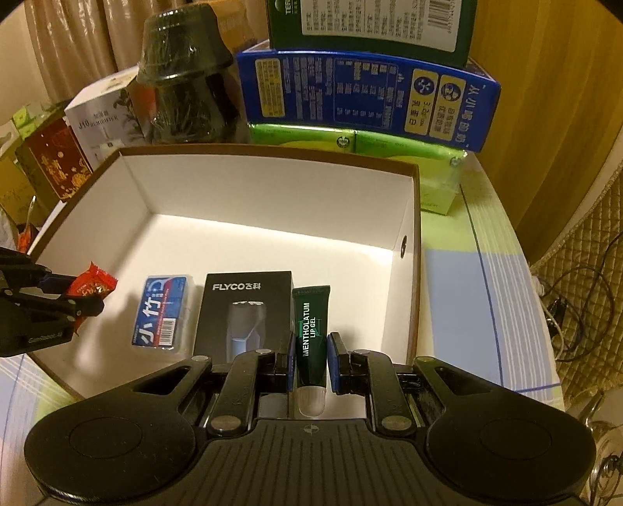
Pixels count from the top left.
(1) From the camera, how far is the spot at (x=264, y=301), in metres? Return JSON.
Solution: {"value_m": 0.235}
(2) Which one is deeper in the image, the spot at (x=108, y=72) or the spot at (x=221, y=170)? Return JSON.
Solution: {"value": "spot at (x=108, y=72)"}
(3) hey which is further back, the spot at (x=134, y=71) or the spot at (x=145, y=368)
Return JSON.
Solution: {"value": "spot at (x=134, y=71)"}
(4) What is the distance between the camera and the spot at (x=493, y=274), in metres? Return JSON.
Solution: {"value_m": 0.293}
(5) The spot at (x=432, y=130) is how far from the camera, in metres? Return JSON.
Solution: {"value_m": 0.267}
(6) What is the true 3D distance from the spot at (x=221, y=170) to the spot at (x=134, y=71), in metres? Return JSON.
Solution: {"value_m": 0.235}
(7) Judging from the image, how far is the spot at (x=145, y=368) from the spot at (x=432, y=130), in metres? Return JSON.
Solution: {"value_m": 0.386}
